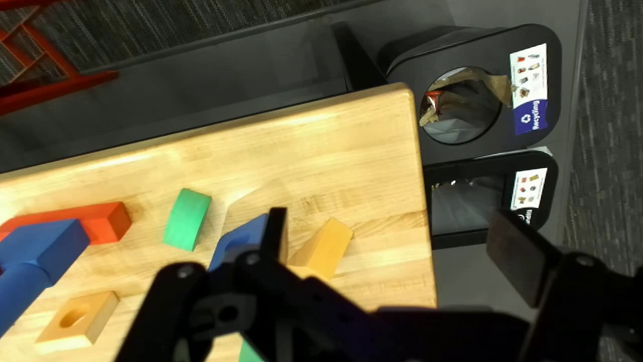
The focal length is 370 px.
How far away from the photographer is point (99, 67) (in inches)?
53.07

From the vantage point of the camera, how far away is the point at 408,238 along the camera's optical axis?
493 millimetres

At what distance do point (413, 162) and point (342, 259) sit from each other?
0.17 metres

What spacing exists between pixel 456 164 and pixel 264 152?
0.73 metres

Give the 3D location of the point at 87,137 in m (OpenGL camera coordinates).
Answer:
(-0.953, 0.177, -1.501)

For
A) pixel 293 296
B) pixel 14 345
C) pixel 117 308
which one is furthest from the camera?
pixel 14 345

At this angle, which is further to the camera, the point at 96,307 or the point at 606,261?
the point at 606,261

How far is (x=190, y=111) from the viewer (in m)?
1.43

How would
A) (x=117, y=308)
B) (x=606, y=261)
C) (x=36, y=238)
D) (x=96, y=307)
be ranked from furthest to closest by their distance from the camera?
(x=606, y=261) > (x=117, y=308) > (x=96, y=307) > (x=36, y=238)

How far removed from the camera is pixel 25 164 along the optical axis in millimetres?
1573

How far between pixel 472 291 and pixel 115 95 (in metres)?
1.76

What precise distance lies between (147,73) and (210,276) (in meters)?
1.45

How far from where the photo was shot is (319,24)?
4.157ft

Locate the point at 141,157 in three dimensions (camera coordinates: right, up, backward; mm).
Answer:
(-213, 28, -434)

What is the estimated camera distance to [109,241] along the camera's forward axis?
44.5cm

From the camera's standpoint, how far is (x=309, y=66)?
4.385 ft

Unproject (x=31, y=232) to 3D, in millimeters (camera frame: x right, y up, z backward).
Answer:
(-326, -58, -415)

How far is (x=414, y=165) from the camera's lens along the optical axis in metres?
0.44

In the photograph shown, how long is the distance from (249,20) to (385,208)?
103.8cm

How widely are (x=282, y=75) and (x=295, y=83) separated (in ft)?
0.18

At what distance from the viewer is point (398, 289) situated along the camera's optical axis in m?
0.53

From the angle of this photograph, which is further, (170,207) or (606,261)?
(606,261)

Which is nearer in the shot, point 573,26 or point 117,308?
point 117,308
